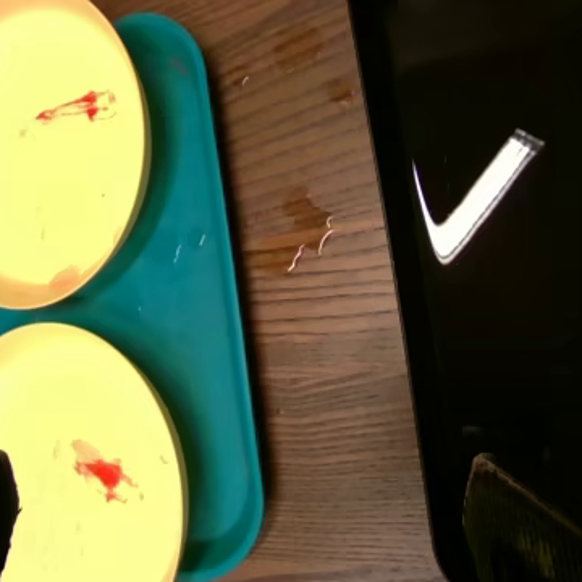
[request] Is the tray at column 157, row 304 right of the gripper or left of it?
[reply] left
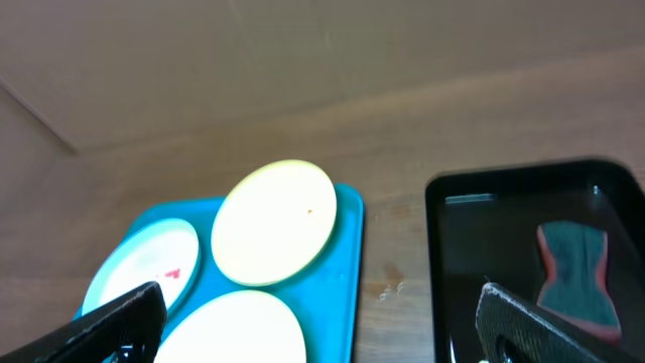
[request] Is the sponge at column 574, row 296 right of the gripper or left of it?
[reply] right
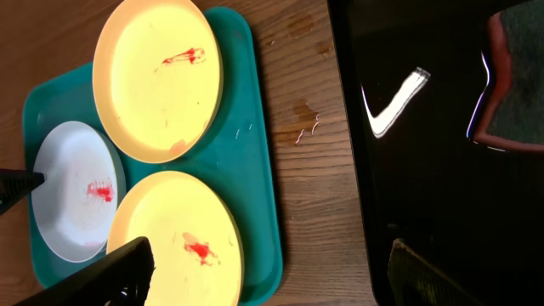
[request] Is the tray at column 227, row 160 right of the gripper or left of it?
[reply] left
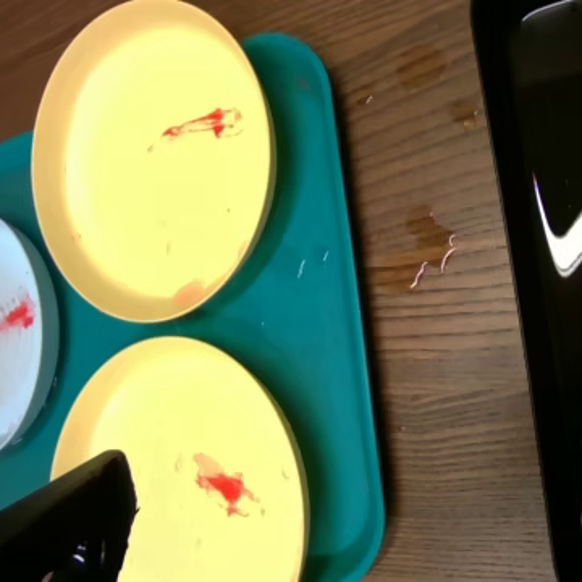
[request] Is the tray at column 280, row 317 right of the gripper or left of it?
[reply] left
